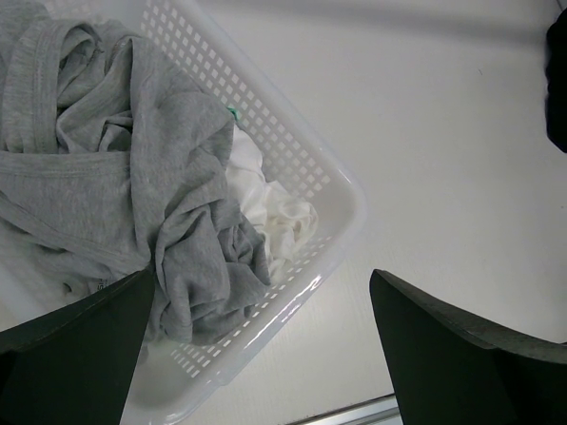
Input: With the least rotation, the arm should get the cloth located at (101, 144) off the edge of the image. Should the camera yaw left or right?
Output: Right.
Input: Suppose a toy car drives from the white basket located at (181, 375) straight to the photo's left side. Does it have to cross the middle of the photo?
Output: No.
